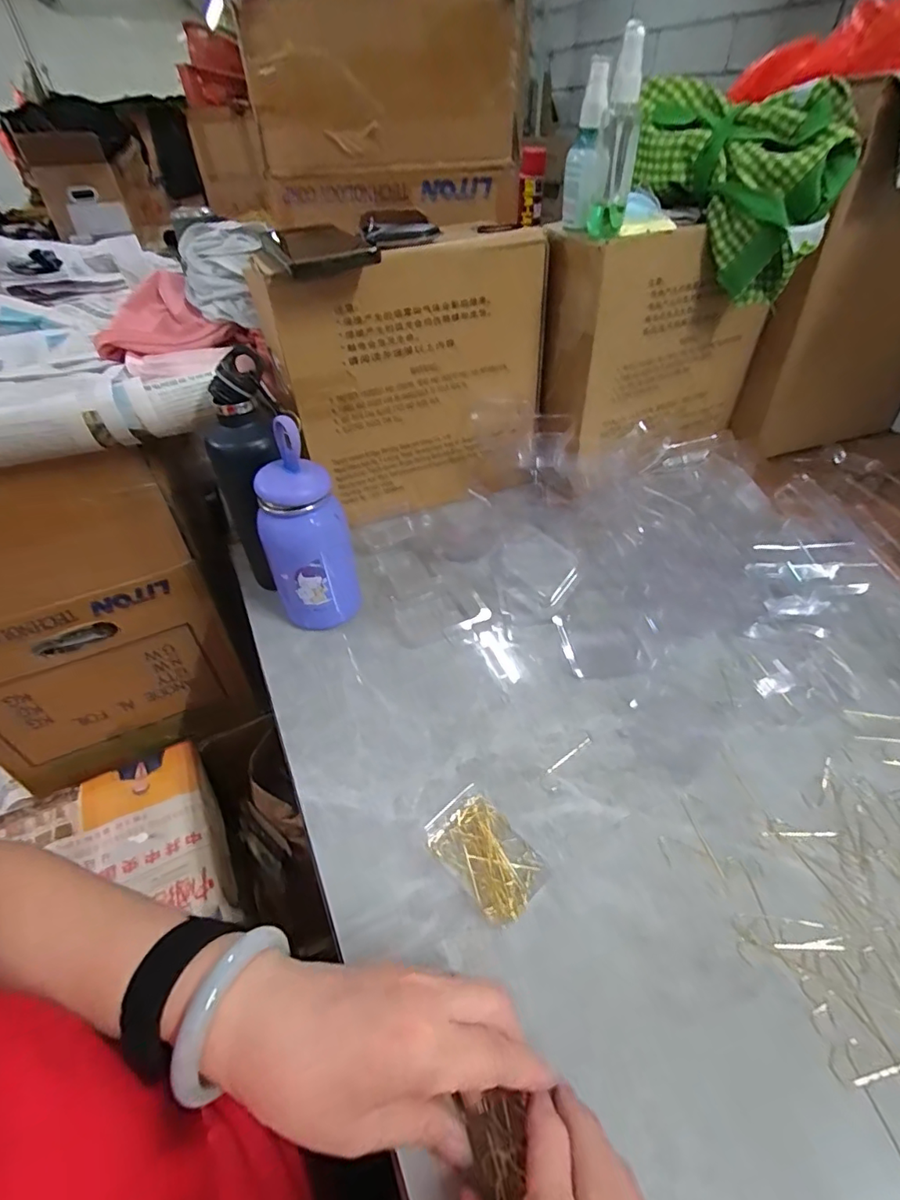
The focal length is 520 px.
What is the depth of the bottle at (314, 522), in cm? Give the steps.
Opposite edges: (276, 416), (343, 624)
Physical size ≈ 19.2 cm
Apparent size = √((343 - 276)² + (624 - 416)²) = 219 px
Distance from the camera = focal length × physical size / apparent size = 520 × 19.2 / 219 = 45.6 cm
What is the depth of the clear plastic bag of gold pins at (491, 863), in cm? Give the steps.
Opposite edges: (441, 810), (525, 910)
Physical size ≈ 8.6 cm
Apparent size = √((525 - 441)² + (910 - 810)²) = 131 px
Distance from the camera = focal length × physical size / apparent size = 520 × 8.6 / 131 = 34.1 cm
